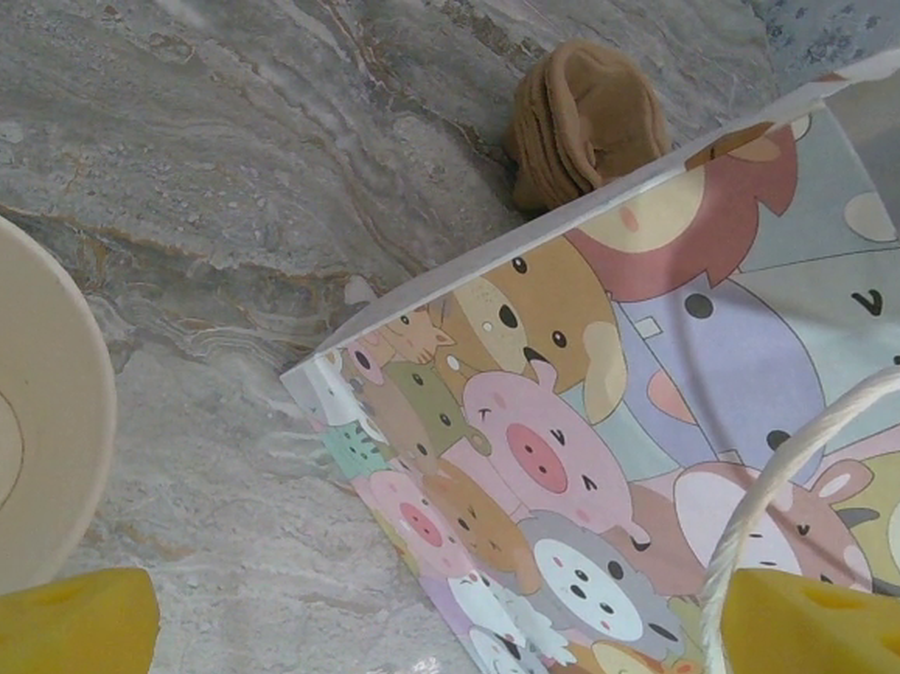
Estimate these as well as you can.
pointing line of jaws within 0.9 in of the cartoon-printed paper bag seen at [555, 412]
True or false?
false

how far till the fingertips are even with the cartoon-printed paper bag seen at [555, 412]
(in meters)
0.090 m

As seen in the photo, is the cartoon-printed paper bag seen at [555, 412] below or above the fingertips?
above

